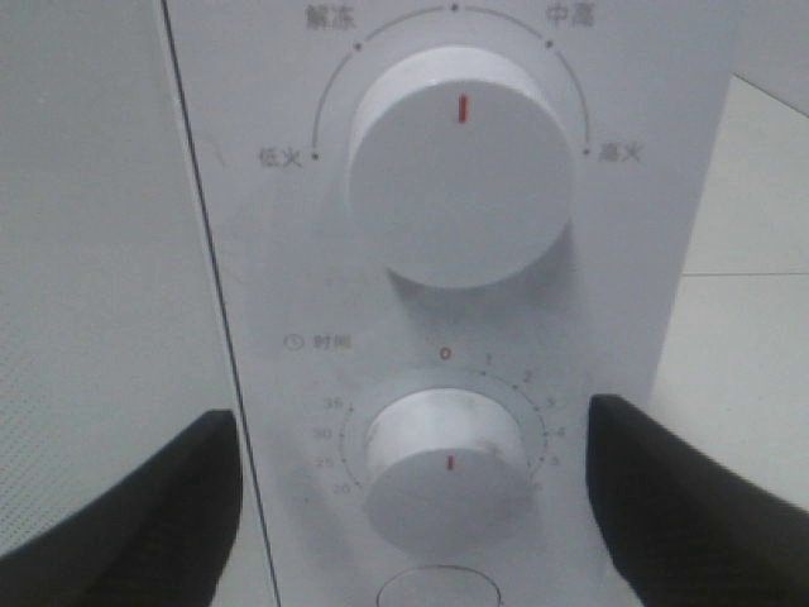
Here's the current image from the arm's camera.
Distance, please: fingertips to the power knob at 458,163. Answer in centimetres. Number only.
6.0
